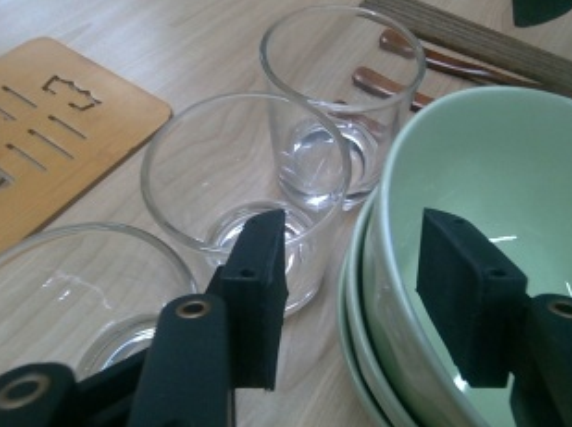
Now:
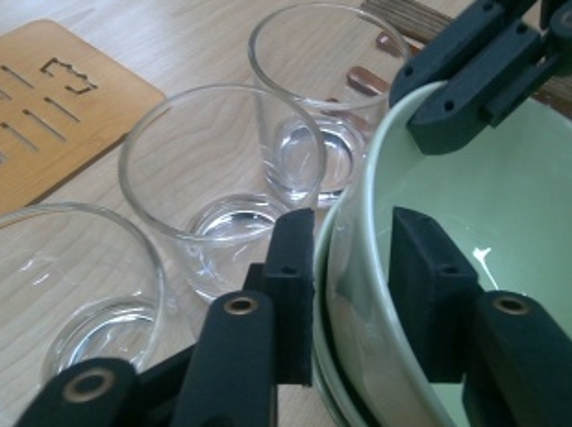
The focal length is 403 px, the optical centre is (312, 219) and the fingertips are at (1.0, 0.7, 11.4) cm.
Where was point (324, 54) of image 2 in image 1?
[328, 56]
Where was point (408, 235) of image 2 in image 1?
[446, 238]
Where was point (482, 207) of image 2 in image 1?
[513, 205]
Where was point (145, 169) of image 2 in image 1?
[158, 180]
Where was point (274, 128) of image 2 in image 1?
[286, 134]
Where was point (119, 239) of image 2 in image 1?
[141, 250]
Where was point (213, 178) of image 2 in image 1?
[227, 186]
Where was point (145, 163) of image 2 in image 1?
[157, 175]
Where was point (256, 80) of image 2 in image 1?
[267, 86]
